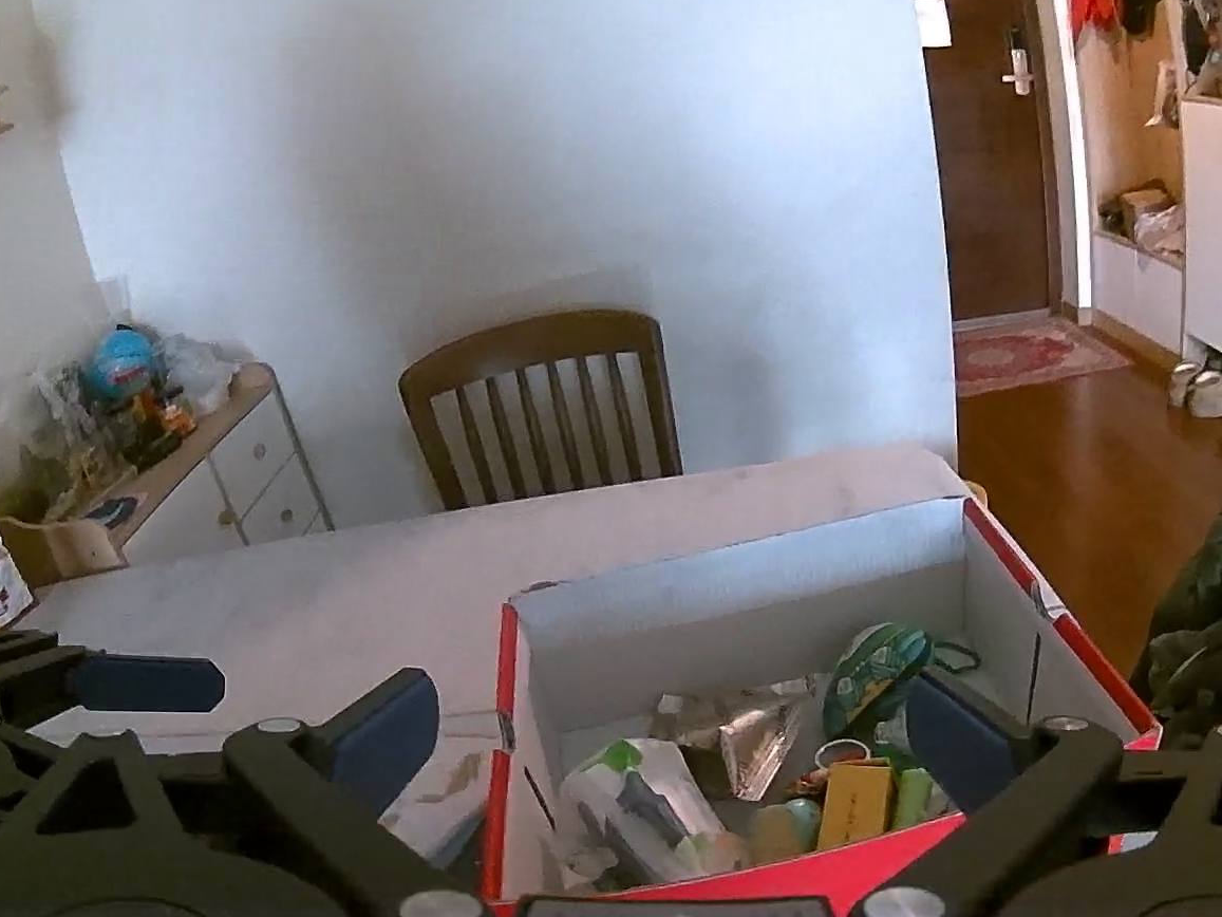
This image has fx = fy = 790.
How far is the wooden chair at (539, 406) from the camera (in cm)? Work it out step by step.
Physical span ≈ 44.3 cm
Edges: (412, 426), (668, 386)
Span in the image = √((668 − 412)² + (426 − 386)²) = 259 px
Depth = focal length × physical span / span in the image = 790 × 44.3 / 259 = 135.1 cm
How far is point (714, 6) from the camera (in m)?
1.13
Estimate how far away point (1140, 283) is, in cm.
244.6
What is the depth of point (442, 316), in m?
1.36
